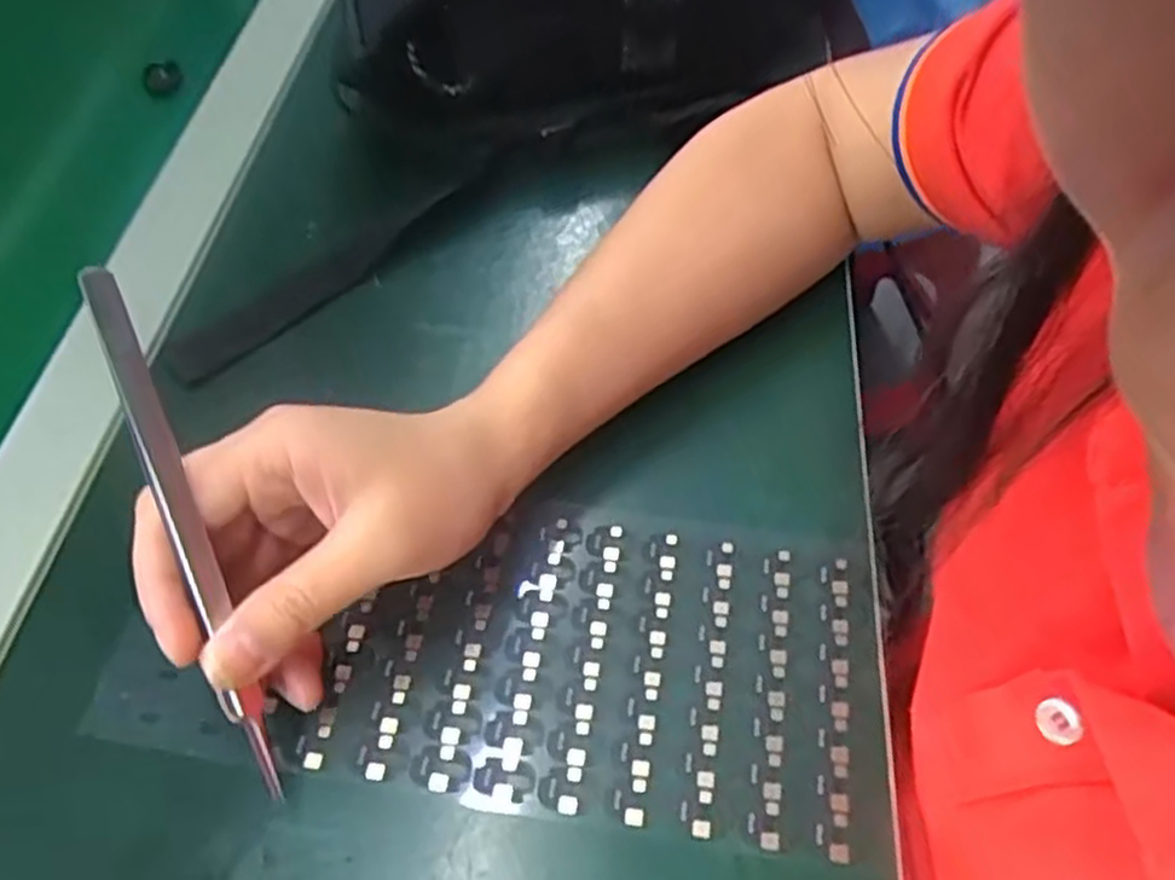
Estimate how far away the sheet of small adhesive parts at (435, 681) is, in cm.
30.5
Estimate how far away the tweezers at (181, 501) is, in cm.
25.3
